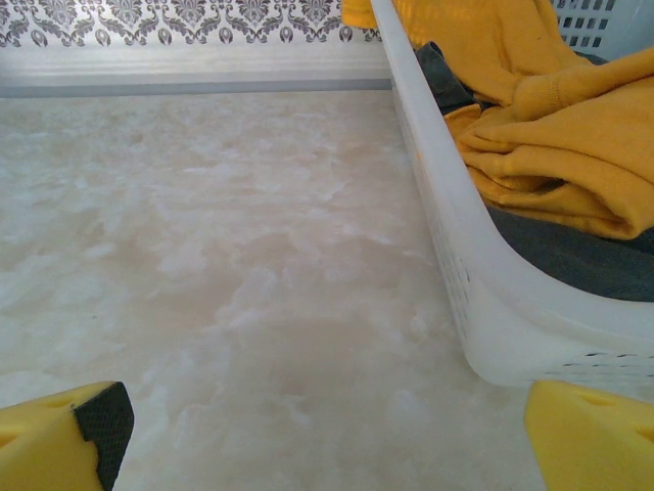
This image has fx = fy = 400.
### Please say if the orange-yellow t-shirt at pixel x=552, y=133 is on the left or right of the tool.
right

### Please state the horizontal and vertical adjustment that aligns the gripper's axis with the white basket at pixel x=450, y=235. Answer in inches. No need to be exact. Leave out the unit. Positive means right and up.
[1, 1]

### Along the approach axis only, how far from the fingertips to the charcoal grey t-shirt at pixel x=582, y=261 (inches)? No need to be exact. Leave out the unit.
2

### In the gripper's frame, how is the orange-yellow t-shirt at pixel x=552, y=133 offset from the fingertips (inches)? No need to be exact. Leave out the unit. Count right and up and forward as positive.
[3, 2, 3]

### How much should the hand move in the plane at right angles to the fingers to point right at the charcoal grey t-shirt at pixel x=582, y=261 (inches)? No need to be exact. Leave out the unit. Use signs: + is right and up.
[4, 0]

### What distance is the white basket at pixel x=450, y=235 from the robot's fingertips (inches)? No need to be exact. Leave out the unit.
2

